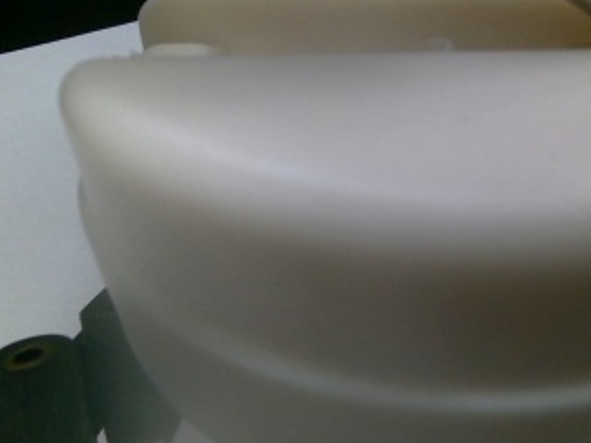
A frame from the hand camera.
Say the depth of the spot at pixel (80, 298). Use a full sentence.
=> In this image, the depth of the spot at pixel (80, 298) is roughly 0.172 metres.
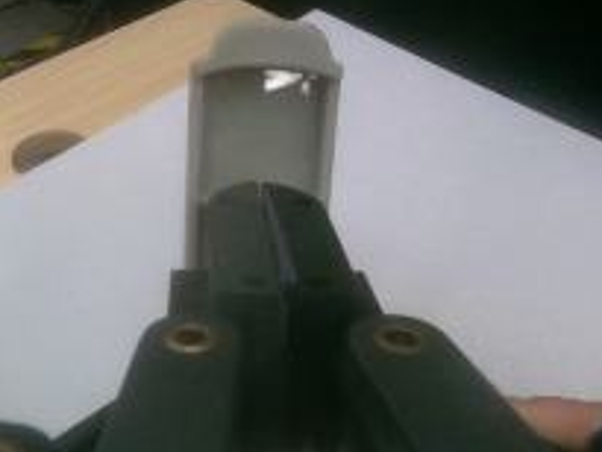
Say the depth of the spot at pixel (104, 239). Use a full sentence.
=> In this image, the depth of the spot at pixel (104, 239) is roughly 0.300 metres.
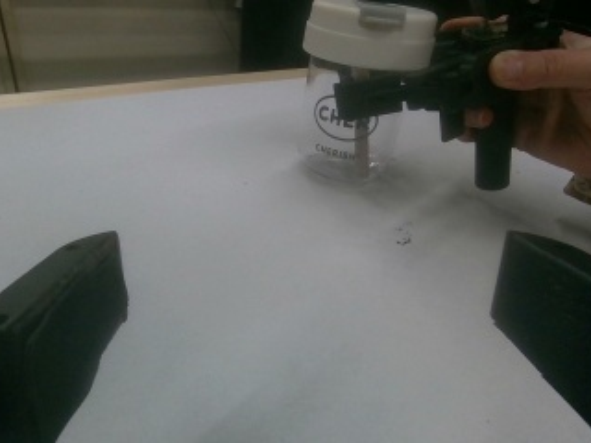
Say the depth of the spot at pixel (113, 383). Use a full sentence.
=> In this image, the depth of the spot at pixel (113, 383) is roughly 0.144 metres.
